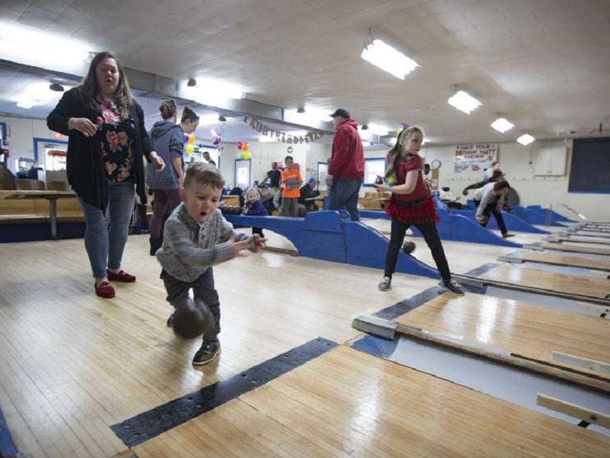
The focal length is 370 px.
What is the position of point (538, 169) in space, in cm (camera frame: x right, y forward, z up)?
(848, 1406, 215)

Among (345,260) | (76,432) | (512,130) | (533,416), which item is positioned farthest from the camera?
(512,130)

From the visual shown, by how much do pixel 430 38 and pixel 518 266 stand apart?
326cm

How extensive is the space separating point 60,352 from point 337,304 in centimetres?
156

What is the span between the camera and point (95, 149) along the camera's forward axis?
2216mm

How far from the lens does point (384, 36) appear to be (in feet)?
17.0

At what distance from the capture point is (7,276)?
9.48ft

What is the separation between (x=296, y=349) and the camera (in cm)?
173

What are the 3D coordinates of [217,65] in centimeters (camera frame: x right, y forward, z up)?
(-155, 653, 288)

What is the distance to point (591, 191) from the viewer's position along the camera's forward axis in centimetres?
1327

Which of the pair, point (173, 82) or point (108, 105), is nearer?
point (108, 105)

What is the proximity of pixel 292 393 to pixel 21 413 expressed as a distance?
0.89 meters

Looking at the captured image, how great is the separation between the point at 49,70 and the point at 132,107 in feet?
15.5

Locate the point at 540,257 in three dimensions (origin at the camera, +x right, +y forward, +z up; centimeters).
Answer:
(279, 460, -34)

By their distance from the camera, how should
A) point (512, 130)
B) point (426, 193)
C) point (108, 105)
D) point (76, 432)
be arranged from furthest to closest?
point (512, 130) > point (426, 193) > point (108, 105) > point (76, 432)

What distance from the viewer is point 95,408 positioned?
1.22 m

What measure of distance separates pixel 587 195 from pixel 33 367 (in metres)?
16.1

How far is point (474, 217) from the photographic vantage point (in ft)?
26.0

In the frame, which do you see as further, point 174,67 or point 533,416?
point 174,67

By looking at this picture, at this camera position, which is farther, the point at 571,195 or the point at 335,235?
the point at 571,195

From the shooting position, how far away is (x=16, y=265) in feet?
10.8

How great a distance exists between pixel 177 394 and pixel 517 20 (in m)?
5.50

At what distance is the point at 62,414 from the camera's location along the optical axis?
1174 mm
